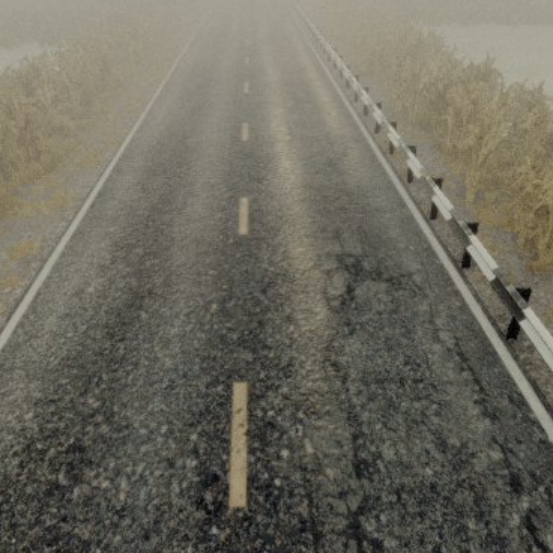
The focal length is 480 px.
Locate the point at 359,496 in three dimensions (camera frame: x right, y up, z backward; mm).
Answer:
(855, -2247, -4644)

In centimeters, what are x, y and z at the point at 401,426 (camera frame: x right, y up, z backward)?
(147, -176, -540)

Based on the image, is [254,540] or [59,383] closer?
[254,540]

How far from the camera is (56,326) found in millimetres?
7533

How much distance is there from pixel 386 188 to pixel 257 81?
38.8ft

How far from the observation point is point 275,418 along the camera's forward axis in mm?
5580

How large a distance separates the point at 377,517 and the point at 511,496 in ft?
4.65

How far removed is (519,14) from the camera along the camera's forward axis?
3382cm

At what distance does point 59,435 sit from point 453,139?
1219 cm

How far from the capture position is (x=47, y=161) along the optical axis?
45.5 feet

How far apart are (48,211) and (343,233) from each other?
6.97m

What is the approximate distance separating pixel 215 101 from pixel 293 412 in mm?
15417

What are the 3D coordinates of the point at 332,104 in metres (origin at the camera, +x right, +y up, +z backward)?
(2.07, 6.04, -17.85)

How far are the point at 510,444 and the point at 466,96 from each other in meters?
10.8

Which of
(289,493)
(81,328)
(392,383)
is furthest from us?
(81,328)

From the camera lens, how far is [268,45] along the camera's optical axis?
28774 millimetres

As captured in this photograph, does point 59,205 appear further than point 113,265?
Yes

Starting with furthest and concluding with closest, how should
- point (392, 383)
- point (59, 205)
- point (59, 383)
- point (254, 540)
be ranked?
point (59, 205) → point (59, 383) → point (392, 383) → point (254, 540)

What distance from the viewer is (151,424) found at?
564 cm

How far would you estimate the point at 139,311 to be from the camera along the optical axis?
765 centimetres

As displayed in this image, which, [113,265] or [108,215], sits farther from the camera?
[108,215]
